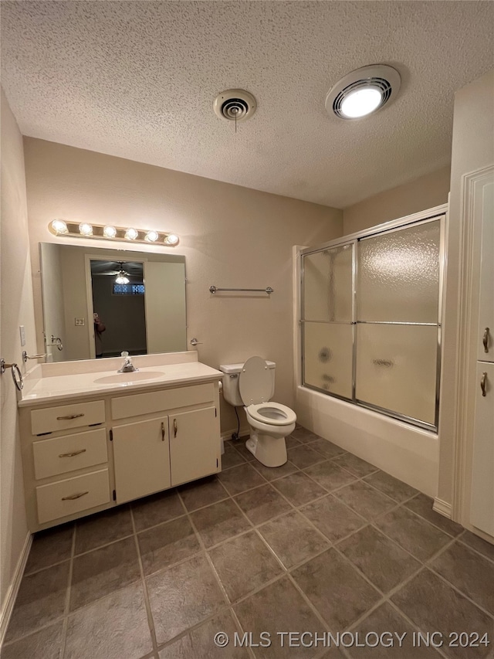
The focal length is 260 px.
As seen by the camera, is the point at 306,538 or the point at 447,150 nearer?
the point at 306,538

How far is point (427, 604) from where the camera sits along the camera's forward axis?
1.10m

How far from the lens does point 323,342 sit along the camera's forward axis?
2.75m

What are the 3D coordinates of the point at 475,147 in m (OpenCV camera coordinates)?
(1.19, -0.95, 1.37)

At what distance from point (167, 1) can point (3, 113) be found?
3.26 ft

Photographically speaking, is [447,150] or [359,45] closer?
[359,45]

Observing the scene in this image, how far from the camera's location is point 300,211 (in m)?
2.88

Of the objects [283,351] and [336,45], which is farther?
[283,351]

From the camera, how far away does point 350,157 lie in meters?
2.04

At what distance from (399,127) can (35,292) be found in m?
2.63

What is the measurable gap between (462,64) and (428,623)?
2.47 m

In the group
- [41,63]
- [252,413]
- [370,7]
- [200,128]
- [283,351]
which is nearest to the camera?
[370,7]

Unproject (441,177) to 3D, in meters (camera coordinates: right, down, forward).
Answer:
(1.64, -1.28, 2.21)

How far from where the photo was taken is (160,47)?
1.17m

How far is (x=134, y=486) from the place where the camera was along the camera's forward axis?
164 centimetres

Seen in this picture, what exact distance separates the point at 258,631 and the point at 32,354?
184 centimetres

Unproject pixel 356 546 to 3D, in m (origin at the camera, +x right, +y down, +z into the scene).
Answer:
(0.57, 1.14, 1.38)

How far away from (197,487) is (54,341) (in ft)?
4.76

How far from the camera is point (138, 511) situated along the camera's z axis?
1.67 metres

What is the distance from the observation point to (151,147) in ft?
6.17

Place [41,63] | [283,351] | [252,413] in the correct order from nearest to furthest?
[41,63]
[252,413]
[283,351]

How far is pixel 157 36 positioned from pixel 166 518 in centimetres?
245

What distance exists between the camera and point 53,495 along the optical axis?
1442 millimetres
